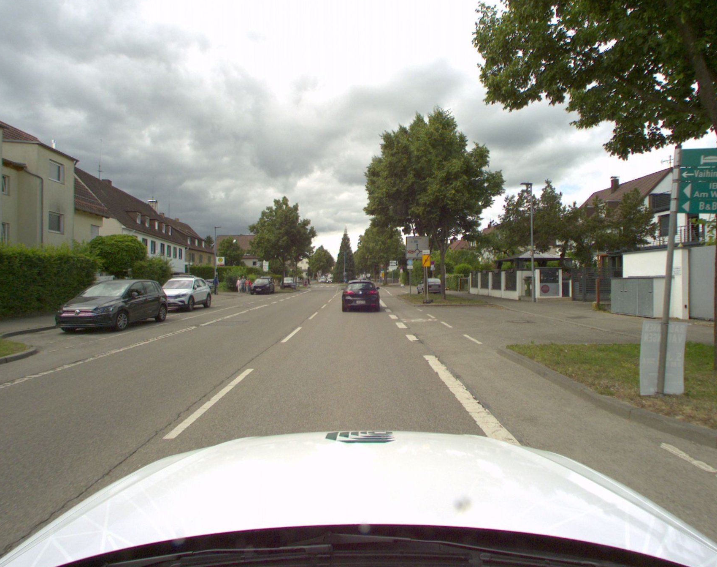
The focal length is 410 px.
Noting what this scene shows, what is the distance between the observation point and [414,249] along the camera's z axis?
93.5 ft

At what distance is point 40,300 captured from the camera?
16.2 meters

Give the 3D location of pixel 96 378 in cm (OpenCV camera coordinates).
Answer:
(-406, 145, 634)

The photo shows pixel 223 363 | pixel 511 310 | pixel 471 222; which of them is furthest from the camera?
pixel 471 222

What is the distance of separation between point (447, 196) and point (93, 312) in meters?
15.9

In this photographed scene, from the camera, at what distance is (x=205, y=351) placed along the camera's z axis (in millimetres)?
8651

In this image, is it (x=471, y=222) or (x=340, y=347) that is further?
(x=471, y=222)

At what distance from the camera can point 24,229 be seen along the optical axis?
20.8m

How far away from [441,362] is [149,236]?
44176mm

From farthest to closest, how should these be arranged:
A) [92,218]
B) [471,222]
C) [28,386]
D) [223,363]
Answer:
1. [92,218]
2. [471,222]
3. [223,363]
4. [28,386]

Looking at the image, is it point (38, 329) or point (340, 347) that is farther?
point (38, 329)

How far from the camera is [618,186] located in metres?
43.5

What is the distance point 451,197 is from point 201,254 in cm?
6198

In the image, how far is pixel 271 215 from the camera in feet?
160

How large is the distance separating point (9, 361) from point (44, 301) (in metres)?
10.2

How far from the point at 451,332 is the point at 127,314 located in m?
9.88

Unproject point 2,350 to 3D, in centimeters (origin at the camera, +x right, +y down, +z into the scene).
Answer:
(-733, 135, 839)

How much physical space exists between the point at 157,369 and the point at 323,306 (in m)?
14.9

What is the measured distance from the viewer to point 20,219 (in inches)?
817

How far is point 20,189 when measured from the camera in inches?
817

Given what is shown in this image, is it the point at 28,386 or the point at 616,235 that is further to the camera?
the point at 616,235

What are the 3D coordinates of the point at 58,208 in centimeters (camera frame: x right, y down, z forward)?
(-1662, -408, 2245)

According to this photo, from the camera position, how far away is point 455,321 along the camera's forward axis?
1396cm
